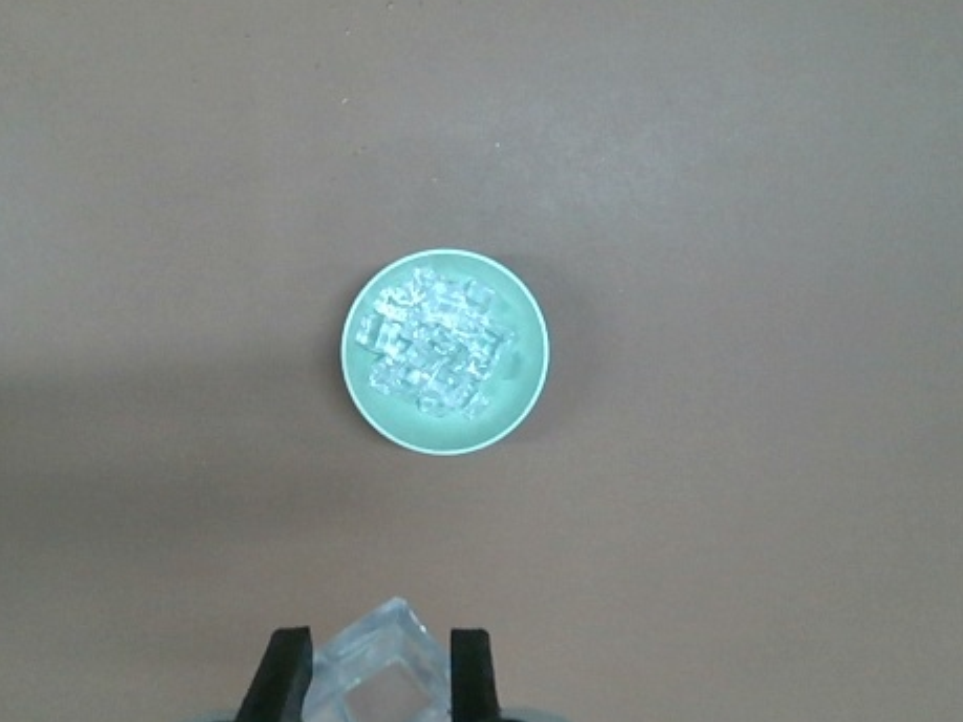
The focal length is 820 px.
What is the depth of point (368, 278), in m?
0.57
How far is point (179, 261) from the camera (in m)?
0.57
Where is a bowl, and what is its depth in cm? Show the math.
Location: (515, 385)
Edge pixels: (371, 278), (517, 424)
Size in pixels = √((517 - 371)² + (424 - 278)²) = 206 px
Real size ≈ 13.6 cm
Distance from the camera = focal length × real size / size in pixels = 820 × 13.6 / 206 = 54.1 cm
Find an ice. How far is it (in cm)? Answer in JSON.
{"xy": [378, 697], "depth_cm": 16.1}
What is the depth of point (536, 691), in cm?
62.2
